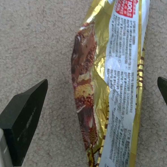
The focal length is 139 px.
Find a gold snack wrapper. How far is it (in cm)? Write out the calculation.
Location: (112, 72)
Endpoints: (71, 71), (143, 77)
Span in the image = √((143 - 71)² + (77 - 71)²) = 72 px
True span ≈ 6.8 cm
Depth = focal length · true span / span in the image = 139 · 6.8 / 72 = 13.1 cm
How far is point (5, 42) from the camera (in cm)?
17.5
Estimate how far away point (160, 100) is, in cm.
13.8
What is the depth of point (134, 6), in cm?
14.8
